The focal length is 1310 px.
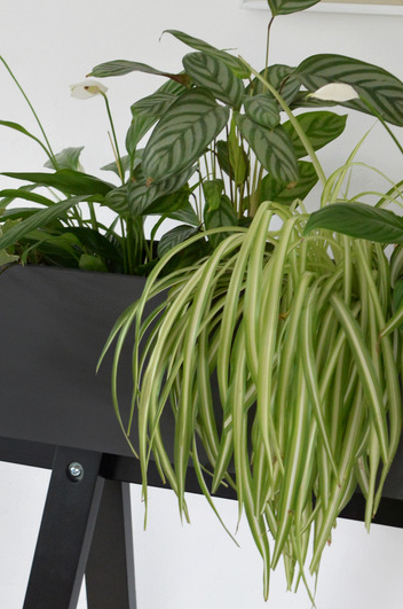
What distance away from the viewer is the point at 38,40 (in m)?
1.75

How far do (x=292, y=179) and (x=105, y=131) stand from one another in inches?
22.6

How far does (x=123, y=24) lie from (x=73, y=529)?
65 centimetres

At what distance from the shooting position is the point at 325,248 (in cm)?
127

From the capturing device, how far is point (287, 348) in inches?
44.4

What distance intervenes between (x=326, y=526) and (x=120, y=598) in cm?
57

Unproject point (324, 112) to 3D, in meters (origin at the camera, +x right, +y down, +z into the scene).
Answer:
(0.13, -0.19, 1.35)

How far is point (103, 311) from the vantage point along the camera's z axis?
1338mm

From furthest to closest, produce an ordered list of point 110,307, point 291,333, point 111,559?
point 111,559, point 110,307, point 291,333

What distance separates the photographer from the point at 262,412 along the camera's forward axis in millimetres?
1132

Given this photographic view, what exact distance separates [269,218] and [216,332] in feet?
0.42

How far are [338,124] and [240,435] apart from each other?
1.22ft

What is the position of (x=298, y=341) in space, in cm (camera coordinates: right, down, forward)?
(8, 3, 113)

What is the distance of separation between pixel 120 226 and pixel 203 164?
5.8 inches

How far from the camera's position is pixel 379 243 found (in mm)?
1232

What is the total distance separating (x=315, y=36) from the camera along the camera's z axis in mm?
1563

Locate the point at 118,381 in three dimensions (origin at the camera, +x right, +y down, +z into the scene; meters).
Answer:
(-0.09, 0.08, 1.34)

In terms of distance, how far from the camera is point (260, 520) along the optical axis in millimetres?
1184

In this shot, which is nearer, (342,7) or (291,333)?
(291,333)

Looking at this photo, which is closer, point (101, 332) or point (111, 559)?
point (101, 332)

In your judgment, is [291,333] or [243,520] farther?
[243,520]

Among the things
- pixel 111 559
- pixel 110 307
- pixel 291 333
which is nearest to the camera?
pixel 291 333

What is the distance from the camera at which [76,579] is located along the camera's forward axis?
4.72 feet
